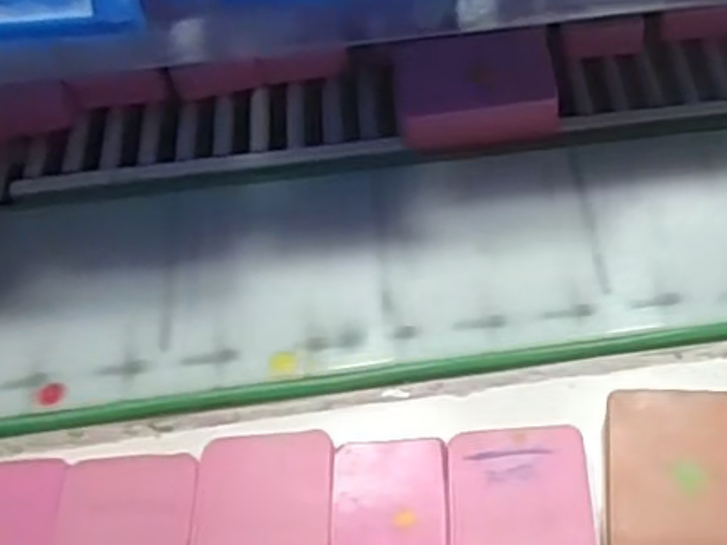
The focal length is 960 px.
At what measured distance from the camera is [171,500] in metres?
0.377

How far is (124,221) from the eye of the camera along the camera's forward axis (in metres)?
0.484

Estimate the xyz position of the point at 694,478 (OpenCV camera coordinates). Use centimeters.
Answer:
(12.5, 7.9, 34.9)

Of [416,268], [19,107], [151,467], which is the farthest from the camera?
[19,107]

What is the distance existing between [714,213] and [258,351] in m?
0.215

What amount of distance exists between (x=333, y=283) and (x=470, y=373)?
0.075 meters

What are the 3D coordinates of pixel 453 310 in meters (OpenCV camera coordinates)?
(0.040, 0.016, 0.420)

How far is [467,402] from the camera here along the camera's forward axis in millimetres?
394

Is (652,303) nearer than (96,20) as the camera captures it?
No

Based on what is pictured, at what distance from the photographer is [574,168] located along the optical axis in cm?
45.9

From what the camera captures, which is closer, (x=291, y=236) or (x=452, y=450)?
(x=452, y=450)

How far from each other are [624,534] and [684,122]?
0.742ft

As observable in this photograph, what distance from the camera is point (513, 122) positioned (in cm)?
48.1

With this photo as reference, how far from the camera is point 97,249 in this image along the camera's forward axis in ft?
1.552

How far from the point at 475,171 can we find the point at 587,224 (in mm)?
64

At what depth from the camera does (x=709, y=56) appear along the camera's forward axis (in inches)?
19.60

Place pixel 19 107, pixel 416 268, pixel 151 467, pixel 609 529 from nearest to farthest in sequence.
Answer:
pixel 609 529 → pixel 151 467 → pixel 416 268 → pixel 19 107

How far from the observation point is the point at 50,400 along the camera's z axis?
426 mm

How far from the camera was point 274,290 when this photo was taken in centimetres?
43.8

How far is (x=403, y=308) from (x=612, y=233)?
0.332 feet

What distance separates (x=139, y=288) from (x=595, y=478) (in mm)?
221

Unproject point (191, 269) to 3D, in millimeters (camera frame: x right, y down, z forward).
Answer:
(-75, -1, 453)
